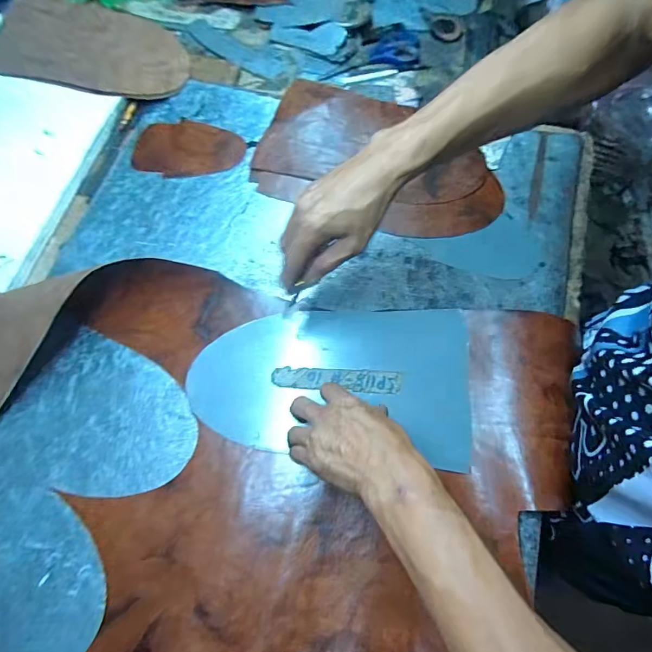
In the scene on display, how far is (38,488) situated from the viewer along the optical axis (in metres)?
0.42

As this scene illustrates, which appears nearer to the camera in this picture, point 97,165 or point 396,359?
point 396,359

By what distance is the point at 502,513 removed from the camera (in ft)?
1.26

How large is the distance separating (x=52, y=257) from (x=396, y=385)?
0.48 metres

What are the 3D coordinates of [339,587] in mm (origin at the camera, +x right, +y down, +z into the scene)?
(13, 248, 378)

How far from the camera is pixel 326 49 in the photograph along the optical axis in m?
0.67

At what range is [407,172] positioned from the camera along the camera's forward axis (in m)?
0.34

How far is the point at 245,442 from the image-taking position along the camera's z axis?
1.412 ft

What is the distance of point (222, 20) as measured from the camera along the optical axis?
0.71 m

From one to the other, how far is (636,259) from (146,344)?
1716 mm

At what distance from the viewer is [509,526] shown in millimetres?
380

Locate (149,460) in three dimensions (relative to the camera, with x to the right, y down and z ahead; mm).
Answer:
(-189, 144, 427)

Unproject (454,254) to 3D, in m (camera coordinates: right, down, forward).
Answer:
(0.161, -0.090, 0.500)

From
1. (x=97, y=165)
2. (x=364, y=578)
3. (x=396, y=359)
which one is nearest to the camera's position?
(x=364, y=578)

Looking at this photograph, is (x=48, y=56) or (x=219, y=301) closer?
(x=219, y=301)

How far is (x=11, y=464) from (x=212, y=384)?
0.23 meters

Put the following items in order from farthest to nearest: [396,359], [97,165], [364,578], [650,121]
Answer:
1. [650,121]
2. [97,165]
3. [396,359]
4. [364,578]

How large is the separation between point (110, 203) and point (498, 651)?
2.054ft

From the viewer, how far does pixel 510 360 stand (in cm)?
43.0

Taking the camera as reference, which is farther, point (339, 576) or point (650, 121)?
point (650, 121)

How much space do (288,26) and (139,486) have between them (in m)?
0.74

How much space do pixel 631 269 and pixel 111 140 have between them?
1.70 meters

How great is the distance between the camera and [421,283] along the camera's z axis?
491mm
